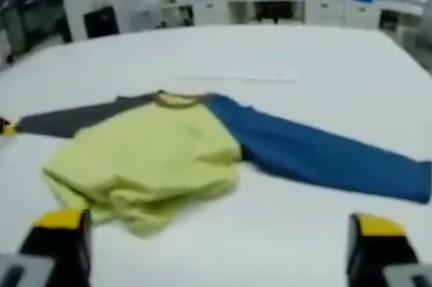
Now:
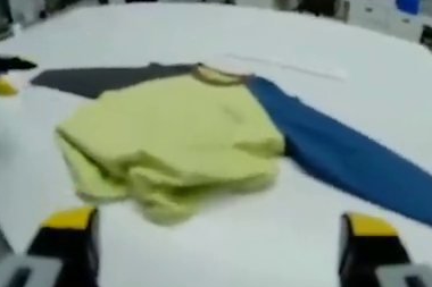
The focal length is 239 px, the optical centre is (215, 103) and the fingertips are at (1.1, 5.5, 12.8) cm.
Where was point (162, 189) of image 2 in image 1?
[138, 205]
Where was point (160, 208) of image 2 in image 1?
[140, 221]
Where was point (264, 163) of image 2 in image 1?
[224, 171]
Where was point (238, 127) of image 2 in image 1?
[198, 143]
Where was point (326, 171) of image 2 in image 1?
[285, 168]
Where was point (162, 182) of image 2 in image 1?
[136, 199]
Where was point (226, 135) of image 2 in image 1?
[189, 151]
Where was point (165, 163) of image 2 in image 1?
[137, 183]
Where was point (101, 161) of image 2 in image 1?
[85, 191]
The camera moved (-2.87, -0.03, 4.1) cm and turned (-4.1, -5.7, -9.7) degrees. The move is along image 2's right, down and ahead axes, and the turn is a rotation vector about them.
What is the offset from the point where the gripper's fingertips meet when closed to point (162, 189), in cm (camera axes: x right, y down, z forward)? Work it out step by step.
Same point in image 1: (138, 205)
Lens distortion: too large to triangulate
Depth by eye ≈ 23.1 cm
Right of the camera ≈ -5.5 cm
Down from the camera ≈ 8.9 cm
Offset = (right, down, depth) - fingertips = (-5.5, 8.9, 23.1) - (1.1, 5.5, 12.8) = (-6.6, 3.4, 10.3) cm
Is that point where the fingertips would close? no
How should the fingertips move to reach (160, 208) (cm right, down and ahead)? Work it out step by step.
Same point in image 1: (140, 221)
Lens distortion: too large to triangulate
Depth by eye ≈ 22.2 cm
Right of the camera ≈ -5.5 cm
Down from the camera ≈ 10.7 cm
Offset = (right, down, depth) - fingertips = (-5.5, 10.7, 22.2) - (1.1, 5.5, 12.8) = (-6.6, 5.2, 9.4) cm
Is that point where the fingertips would close? no
